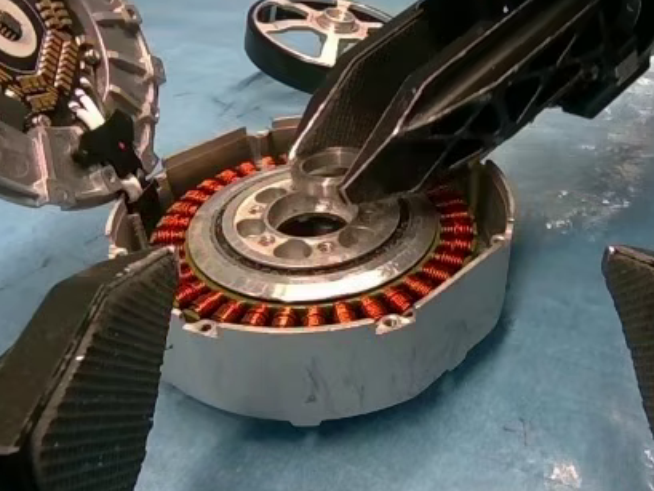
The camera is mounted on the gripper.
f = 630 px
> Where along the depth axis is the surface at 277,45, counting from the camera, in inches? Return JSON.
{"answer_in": 10.7}
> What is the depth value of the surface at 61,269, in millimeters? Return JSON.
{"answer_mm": 194}
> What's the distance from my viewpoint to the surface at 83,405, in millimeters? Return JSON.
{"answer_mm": 70}
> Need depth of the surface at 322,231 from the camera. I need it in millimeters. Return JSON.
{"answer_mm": 158}
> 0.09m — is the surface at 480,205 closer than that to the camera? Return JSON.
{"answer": false}
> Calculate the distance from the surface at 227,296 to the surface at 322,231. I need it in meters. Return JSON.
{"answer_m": 0.032}
